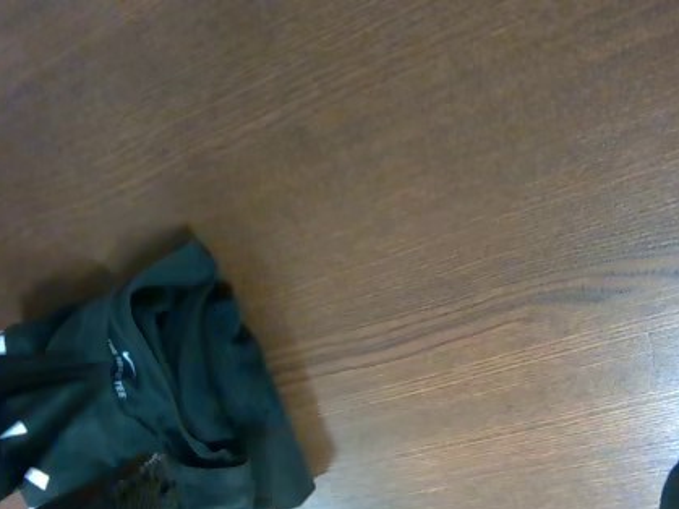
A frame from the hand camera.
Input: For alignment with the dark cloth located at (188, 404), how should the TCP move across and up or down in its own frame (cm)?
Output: 15.7 cm left and 14.8 cm down
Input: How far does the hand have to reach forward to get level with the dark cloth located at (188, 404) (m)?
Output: 0.220 m
